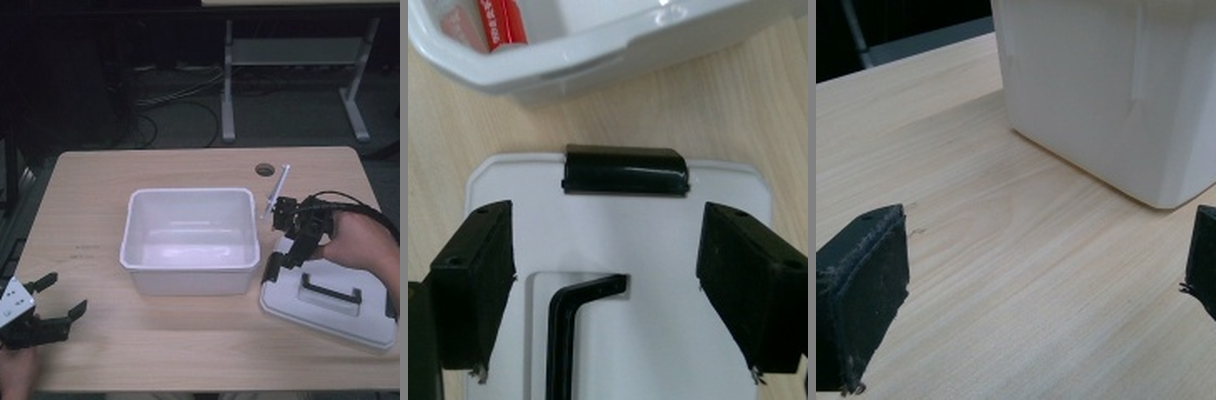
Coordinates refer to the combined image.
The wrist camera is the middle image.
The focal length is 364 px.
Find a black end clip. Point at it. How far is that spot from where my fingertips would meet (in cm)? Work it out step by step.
Where the fingertips would meet: at (599, 220), depth ≈ 11.2 cm
Black end clip: at (626, 172), depth ≈ 19.6 cm
Ahead = object depth − fingertip depth = 19.6 − 11.2 = 8.4 cm
Right of the fingertips ≈ 2.2 cm
Down from the fingertips ≈ -2.1 cm
Total distance = √(ahead² + right² + down²) = √(8.4² + 2.2² + (-2.1)²) = 8.9 cm
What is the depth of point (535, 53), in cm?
8.6
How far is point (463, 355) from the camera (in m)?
0.07
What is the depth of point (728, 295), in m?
0.09
